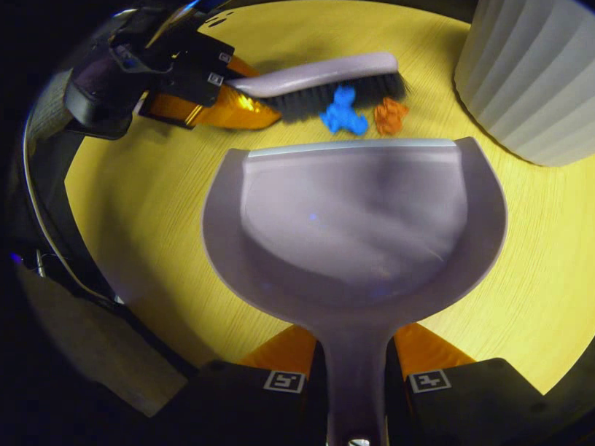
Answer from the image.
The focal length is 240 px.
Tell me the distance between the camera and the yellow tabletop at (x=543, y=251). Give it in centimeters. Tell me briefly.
The depth is 12.3 centimeters.
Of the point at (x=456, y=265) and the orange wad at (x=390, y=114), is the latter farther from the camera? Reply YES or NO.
YES.
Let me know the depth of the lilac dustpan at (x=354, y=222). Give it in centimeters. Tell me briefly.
About 16.6 centimeters.
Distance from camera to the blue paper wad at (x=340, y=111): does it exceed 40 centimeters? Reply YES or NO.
NO.
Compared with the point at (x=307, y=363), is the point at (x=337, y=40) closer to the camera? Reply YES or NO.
NO.
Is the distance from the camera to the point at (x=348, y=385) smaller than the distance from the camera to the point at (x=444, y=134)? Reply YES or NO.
YES.
